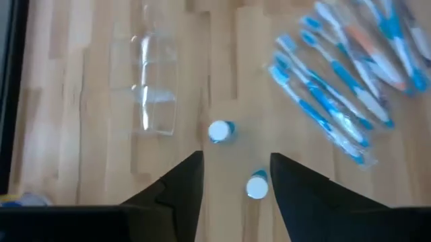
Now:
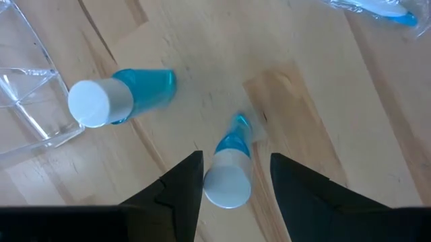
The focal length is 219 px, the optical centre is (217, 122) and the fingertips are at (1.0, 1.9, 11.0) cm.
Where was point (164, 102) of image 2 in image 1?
[229, 142]
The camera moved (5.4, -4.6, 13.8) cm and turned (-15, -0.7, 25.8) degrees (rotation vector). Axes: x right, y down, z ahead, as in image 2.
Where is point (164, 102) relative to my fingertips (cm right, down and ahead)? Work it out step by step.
Same point in image 1: (229, 142)
Lens distortion: small
Without the rotation = (229, 142) rotated by (15, 0.7, -25.8) degrees = (227, 78)
Parallax in x = 227 − 164 = 63 px
Pixels from centre = 227 − 217 = 10 px
Depth = (focal length × move right − pixels from centre × move ahead) / parallax = (219 × 5.4 − 10 × 13.8) / 63 = (1182.6 − 138) / 63 = 1044.6 / 63 = 16.6 cm
Right of the camera = (x − centre x) × depth / focal length = (164 − 217) × 16.6 / 219 = -4.0 cm
Down from the camera = (y − centre y) × depth / focal length = (102 − 122) × 16.6 / 219 = -1.5 cm
From the fingertips = (right, down, depth) − fingertips = (-4.0, -1.5, 16.6) − (1.0, 1.9, 11.0) = (-5.0, -3.4, 5.6) cm
Between the fingers? no
